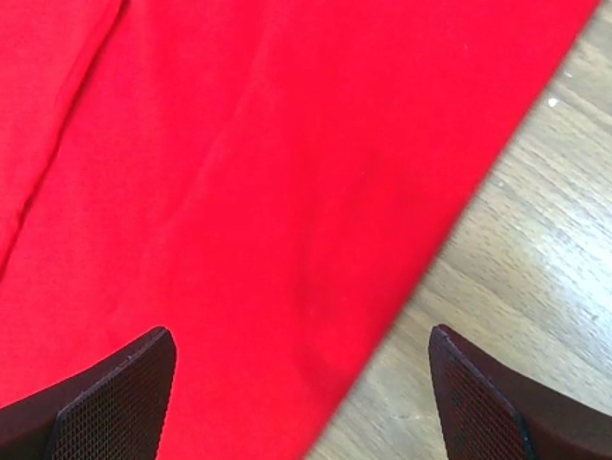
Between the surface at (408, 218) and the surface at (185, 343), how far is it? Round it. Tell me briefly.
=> Around 11 centimetres, point to point.
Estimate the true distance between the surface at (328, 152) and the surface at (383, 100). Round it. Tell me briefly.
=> Roughly 3 centimetres in a straight line.
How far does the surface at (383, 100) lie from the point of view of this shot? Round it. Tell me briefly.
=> I'd say 22 centimetres.
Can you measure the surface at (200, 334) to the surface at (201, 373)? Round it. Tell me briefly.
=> Close to 2 centimetres.
